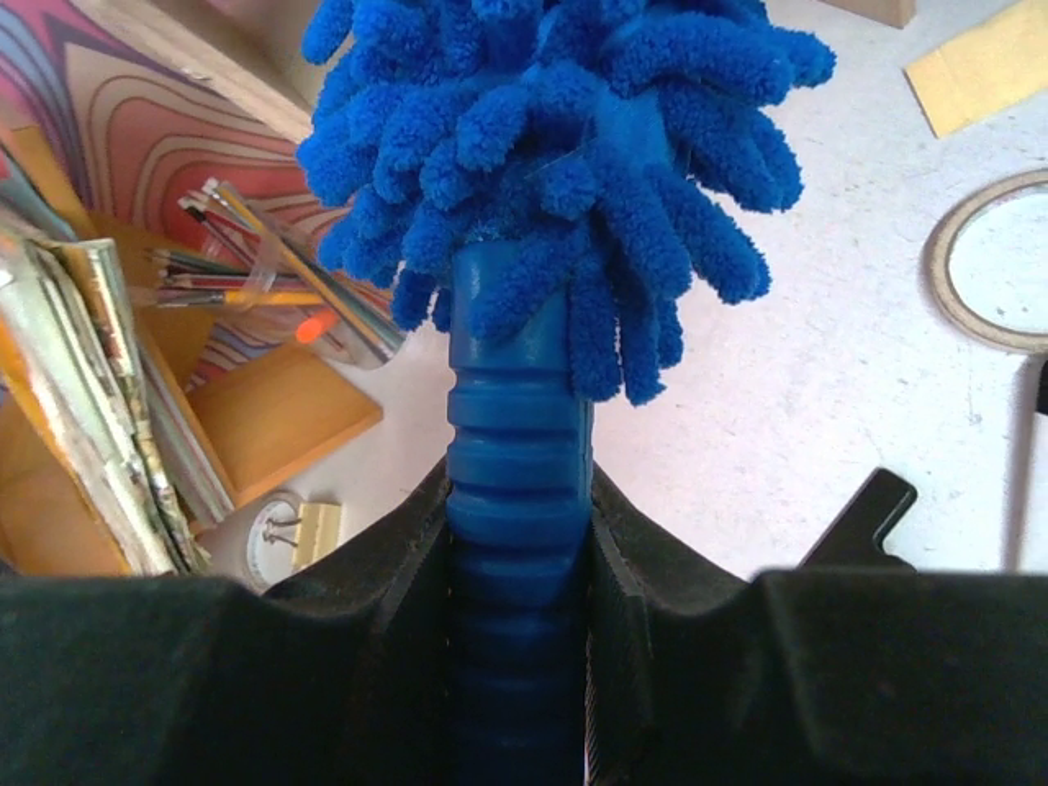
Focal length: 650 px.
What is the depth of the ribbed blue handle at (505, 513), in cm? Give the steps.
Actual span: about 2.4 cm
Opposite edges: (447, 513), (588, 513)
Span in pixels = 588 - 447 = 141 px
Distance = focal length * actual span / span in pixels = 650 * 2.4 / 141 = 11.1 cm
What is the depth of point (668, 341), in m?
0.116
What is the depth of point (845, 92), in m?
0.384
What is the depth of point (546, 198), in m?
0.095
